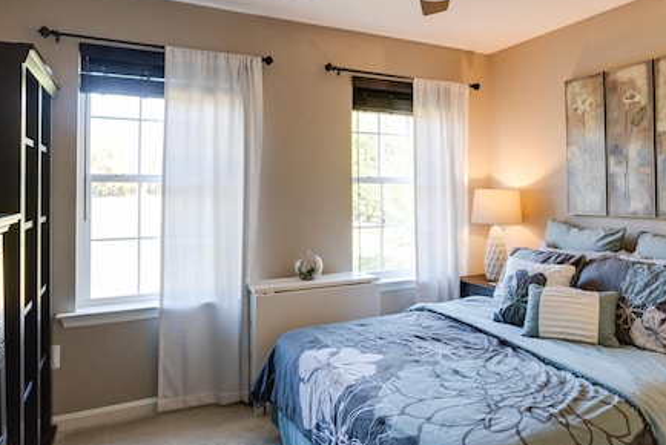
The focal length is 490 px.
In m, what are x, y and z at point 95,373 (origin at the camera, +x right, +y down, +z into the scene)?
(-1.39, 0.89, 3.17)

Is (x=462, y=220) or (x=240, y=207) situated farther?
(x=462, y=220)

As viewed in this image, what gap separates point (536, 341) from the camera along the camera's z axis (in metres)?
2.30

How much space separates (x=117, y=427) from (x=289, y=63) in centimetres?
253

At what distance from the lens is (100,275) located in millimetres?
3236

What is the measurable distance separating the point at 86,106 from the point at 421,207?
238cm

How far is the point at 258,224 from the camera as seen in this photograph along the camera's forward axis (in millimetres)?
3456

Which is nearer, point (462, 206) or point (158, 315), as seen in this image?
point (158, 315)

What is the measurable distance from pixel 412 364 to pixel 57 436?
2.14m

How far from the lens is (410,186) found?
4.04 m

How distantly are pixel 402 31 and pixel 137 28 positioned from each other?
184cm

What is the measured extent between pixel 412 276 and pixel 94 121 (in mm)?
2494

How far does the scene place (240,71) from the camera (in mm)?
3299

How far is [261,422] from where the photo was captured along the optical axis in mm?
3075

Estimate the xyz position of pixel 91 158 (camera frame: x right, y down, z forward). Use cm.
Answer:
(-145, -40, 315)

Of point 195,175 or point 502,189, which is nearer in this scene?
point 195,175

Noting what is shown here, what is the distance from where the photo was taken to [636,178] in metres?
2.92

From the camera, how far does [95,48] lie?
3.03m

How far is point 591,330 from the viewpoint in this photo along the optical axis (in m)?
2.25

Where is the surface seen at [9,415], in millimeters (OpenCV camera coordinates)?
(-1235, 738, 2104)

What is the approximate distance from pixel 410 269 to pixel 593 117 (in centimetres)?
181
